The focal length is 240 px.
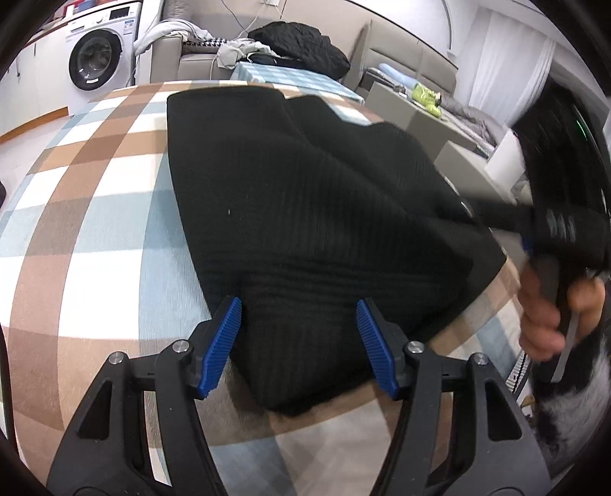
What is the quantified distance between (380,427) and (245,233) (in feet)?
0.530

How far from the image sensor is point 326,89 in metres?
1.156

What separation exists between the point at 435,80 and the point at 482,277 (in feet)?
11.493

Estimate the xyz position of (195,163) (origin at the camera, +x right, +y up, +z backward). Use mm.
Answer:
(-89, 66, -182)

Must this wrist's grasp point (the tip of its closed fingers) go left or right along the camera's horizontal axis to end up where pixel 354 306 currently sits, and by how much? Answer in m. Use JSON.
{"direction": "right", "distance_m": 0.034}

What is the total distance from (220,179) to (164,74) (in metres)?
1.774

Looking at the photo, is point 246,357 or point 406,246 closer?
point 246,357

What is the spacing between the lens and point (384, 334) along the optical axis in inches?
3.28

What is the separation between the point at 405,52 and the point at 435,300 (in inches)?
121.80

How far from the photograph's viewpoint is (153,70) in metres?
1.111

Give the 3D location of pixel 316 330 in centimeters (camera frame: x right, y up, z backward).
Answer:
(1.0, -5.1, -12.4)

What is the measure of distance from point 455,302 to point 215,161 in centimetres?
24.7

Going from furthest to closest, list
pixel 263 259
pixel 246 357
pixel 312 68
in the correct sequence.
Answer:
pixel 312 68 → pixel 263 259 → pixel 246 357

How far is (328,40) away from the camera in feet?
4.467

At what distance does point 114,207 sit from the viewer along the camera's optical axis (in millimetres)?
168

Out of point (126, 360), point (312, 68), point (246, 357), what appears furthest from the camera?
point (312, 68)

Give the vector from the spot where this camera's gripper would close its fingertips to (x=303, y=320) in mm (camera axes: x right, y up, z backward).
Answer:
(3, -10, 6)

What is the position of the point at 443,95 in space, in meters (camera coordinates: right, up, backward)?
(1.836, 1.822, -2.151)

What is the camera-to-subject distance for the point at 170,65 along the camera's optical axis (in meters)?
1.142

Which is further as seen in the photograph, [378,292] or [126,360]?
[378,292]

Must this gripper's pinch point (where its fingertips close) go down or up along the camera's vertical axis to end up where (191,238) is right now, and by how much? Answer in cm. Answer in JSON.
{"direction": "up", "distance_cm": 3.5}

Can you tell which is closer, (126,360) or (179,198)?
(126,360)

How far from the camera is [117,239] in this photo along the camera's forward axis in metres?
0.151

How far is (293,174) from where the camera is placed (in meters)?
0.179

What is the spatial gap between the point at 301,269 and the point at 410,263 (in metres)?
0.084

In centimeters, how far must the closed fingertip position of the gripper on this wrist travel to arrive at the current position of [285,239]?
4.1

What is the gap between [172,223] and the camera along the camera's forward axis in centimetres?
17.9
